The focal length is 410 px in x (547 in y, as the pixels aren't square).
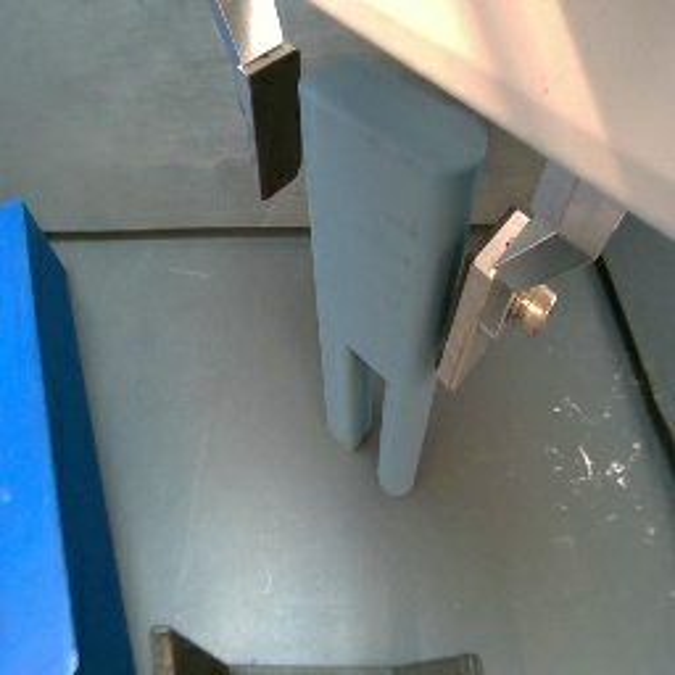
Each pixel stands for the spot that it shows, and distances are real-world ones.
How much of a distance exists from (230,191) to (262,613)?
8.25 inches

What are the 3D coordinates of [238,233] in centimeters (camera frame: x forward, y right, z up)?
(30.7, -6.8, 6.0)

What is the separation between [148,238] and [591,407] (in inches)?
12.14

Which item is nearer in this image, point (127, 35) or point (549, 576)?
point (549, 576)

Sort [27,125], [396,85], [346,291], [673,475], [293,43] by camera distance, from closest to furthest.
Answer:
[396,85], [346,291], [673,475], [293,43], [27,125]

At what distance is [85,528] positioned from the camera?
7.29 inches

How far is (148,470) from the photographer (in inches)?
8.92

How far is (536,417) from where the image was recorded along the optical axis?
0.228 m

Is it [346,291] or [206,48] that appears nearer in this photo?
[346,291]

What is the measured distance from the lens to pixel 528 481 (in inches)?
8.37

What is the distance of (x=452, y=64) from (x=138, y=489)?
21.7 cm

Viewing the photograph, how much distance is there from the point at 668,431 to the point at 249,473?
221 millimetres

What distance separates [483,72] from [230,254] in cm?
24.9

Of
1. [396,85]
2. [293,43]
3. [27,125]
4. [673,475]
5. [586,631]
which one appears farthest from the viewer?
[27,125]

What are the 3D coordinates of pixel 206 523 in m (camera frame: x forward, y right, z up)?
(0.212, -0.063, -0.071)

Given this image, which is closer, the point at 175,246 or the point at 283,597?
the point at 283,597

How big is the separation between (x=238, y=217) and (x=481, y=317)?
0.746 feet

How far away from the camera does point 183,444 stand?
0.233 metres

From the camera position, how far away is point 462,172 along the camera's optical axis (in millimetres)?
94

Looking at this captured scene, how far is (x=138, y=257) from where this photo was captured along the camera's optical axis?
30.4 cm

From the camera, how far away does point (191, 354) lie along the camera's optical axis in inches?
10.29

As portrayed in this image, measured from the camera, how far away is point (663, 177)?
0.059 metres

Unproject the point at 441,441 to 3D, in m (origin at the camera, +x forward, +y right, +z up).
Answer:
(0.225, 0.061, -0.042)
